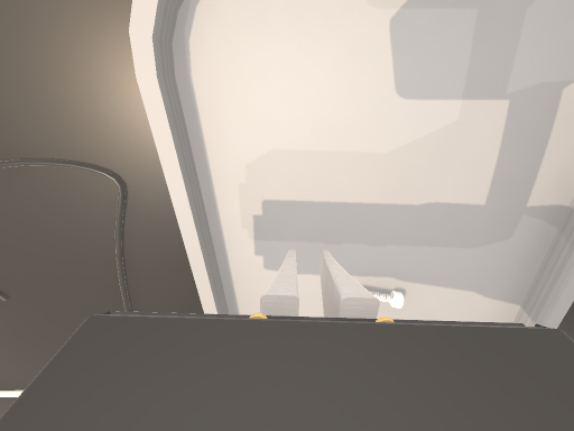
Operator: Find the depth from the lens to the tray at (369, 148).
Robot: 11.9 centimetres.
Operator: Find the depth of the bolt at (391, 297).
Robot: 15.2 centimetres.
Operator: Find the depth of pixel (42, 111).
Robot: 11.8 centimetres.
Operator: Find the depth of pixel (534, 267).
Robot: 14.7 centimetres.
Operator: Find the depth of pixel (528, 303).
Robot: 15.5 centimetres.
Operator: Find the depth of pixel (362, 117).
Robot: 11.3 centimetres.
